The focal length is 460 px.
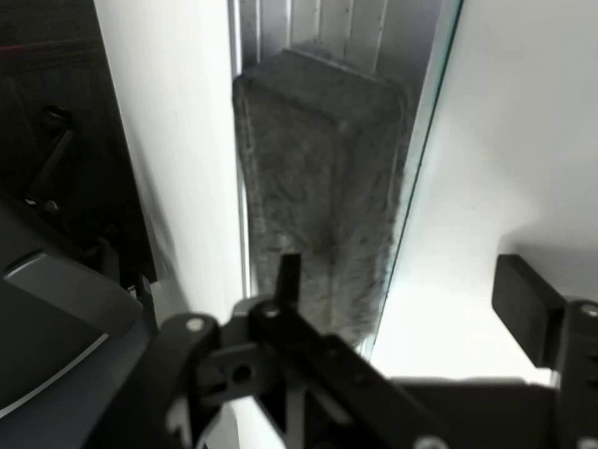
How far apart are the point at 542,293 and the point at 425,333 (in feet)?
0.377

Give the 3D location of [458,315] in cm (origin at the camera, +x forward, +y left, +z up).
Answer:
(21.3, -7.5, -4.3)

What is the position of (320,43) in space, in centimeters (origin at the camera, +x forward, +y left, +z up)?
(18.2, -0.9, 7.2)

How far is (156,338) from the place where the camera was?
0.355 feet

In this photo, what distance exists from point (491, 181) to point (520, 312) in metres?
0.055

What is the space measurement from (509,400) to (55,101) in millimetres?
1432

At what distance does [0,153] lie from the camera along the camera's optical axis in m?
1.288

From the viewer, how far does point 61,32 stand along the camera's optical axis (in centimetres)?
119.0

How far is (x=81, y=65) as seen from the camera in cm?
125.4

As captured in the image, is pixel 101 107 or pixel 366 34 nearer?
pixel 366 34

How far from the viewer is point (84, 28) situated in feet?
3.972

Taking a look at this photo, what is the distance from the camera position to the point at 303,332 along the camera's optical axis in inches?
4.24

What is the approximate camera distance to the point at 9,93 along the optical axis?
3.989 ft

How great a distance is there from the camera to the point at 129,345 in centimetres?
104.4

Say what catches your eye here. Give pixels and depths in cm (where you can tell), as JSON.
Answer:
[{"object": "eraser", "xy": [310, 162]}, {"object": "tray", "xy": [332, 28], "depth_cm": 17.9}, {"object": "dark chair", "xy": [5, 299], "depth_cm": 91.3}, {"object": "white board", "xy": [584, 112], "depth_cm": 13.6}]

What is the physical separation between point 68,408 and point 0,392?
155 millimetres

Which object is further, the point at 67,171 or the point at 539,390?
the point at 67,171

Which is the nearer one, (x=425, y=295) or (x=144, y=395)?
(x=144, y=395)
